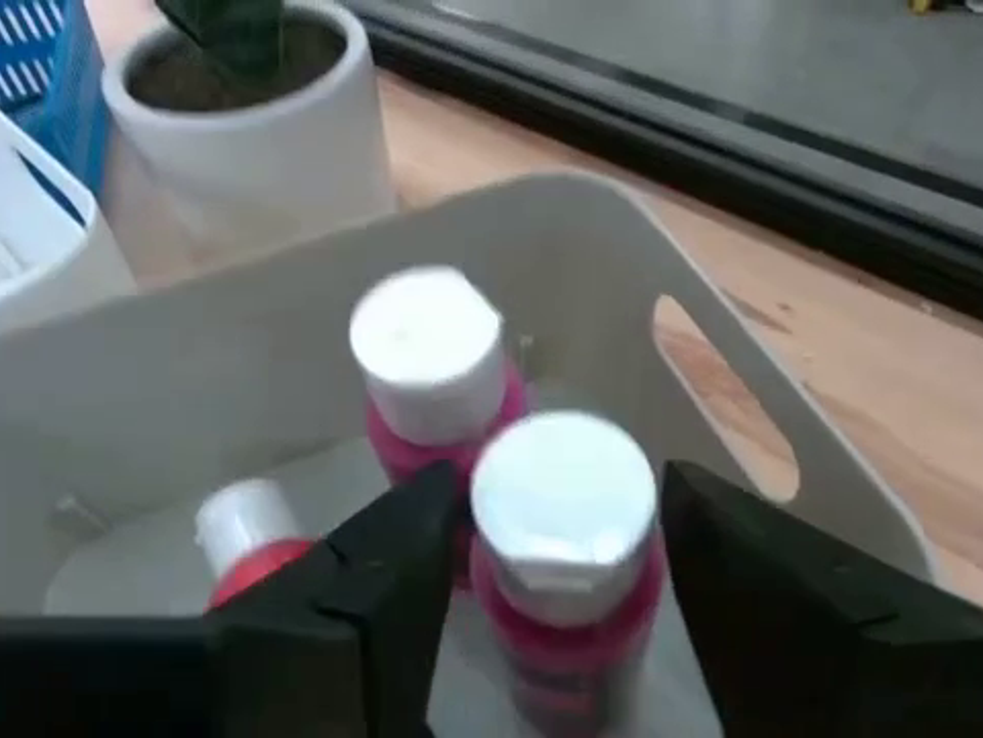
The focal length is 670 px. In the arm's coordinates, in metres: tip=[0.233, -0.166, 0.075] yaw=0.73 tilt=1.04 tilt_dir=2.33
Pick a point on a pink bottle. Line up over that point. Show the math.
Pink bottle: pixel (558, 554)
Where the gripper would land: (562, 486)
Gap right in the picture ≈ -0.002 m
Gap up in the picture ≈ -0.017 m
Picture right, in the arm's axes = (cos(yaw), sin(yaw)) = (cos(0.73), sin(0.73)) = (0.745, 0.667)
Picture up, in the arm's axes = (-sin(yaw), cos(yaw)) = (-0.667, 0.745)
Move = gap right × picture right + gap up × picture up = -0.002 × (0.745, 0.667) + (-0.017) × (-0.667, 0.745) = (0.010, -0.014) m
Goal = tip + move = (0.233, -0.166) + (0.010, -0.014) = (0.243, -0.180) m
Distance to move = √(0.010² + (-0.014)²) = 0.017 m
Lined up to begin with (within 0.02 m)? 0.017 < 0.02, so yes
